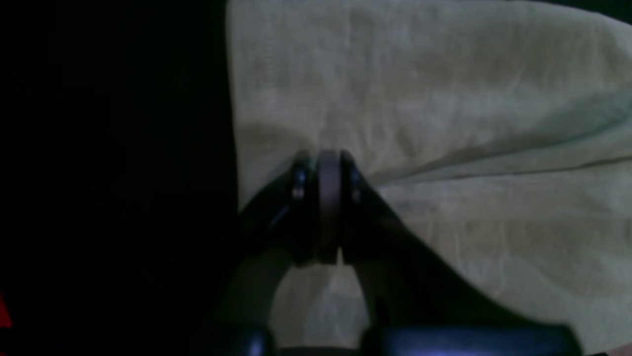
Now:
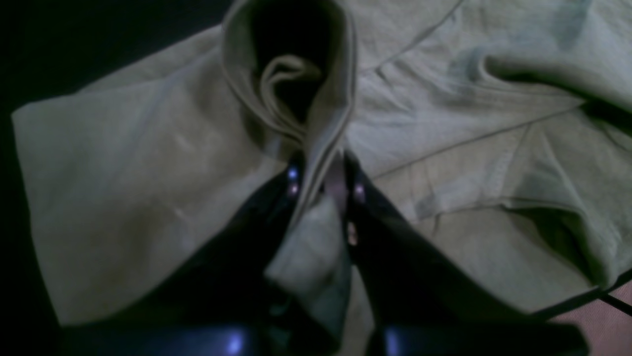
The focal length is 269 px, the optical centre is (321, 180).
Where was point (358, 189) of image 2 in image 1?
on the gripper
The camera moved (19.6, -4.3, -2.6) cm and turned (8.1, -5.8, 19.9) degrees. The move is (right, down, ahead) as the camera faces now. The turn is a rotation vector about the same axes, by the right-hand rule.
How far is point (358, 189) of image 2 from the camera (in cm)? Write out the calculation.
Match in image 1: it moves with the camera, so can't triangulate
Depth ≈ 8.6 cm
